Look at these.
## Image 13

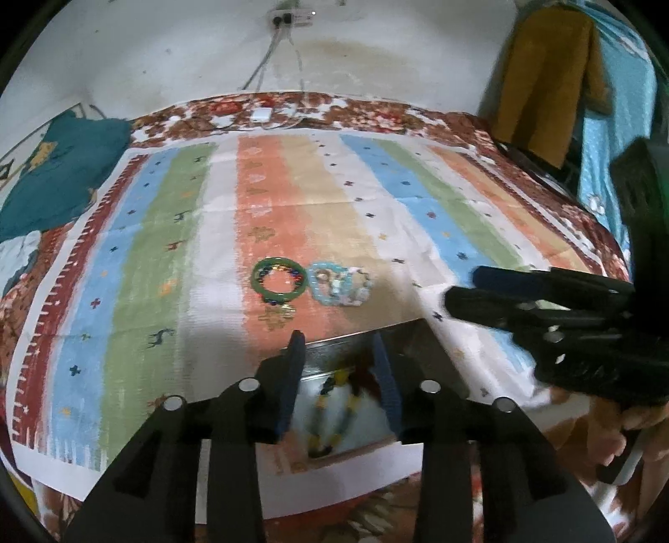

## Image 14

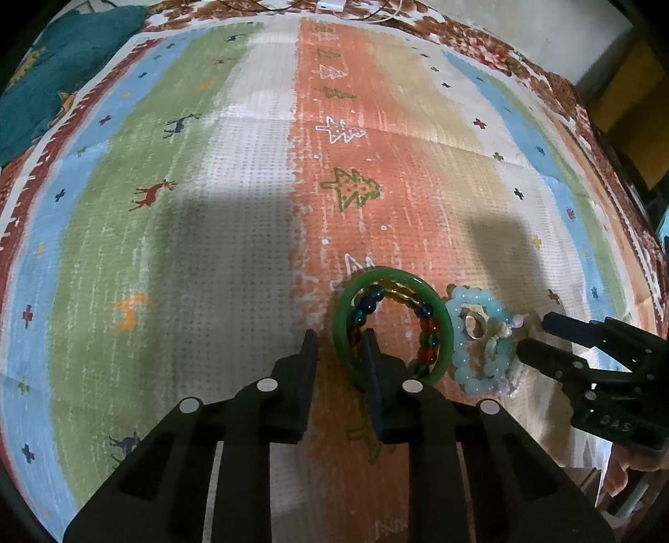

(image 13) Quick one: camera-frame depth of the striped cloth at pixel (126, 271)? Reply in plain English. Its depth is about 287 mm.
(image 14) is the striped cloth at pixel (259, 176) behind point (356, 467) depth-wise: Yes.
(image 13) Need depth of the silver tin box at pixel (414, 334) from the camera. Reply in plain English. Somewhere near 238 mm.
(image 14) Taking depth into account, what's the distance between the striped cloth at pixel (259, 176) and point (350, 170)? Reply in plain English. Just about 65 mm.
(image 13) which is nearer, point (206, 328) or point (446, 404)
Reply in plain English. Looks like point (446, 404).
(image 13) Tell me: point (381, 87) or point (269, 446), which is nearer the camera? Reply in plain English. I'd say point (269, 446).
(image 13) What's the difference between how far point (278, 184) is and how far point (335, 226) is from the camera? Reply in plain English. 71 mm farther.
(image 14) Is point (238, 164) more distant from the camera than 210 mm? No.
